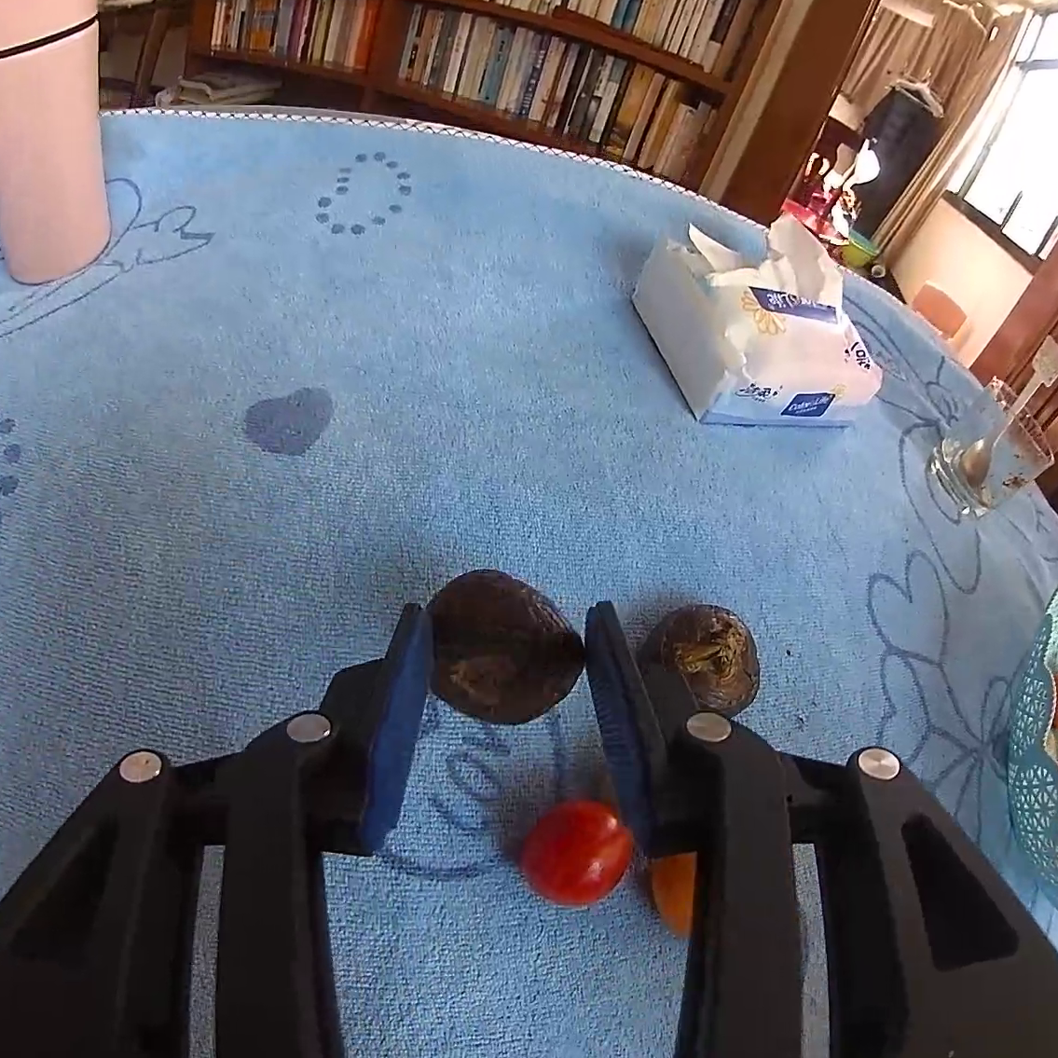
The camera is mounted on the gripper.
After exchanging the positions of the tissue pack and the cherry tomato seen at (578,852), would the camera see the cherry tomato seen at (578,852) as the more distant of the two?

yes

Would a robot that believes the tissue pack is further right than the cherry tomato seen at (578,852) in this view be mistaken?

no

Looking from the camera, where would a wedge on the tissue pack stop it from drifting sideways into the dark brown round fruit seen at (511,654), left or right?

left

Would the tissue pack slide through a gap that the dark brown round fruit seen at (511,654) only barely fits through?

no

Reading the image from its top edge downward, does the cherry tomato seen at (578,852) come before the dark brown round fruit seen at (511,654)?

no

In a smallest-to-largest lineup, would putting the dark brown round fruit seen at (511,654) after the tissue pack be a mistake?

yes

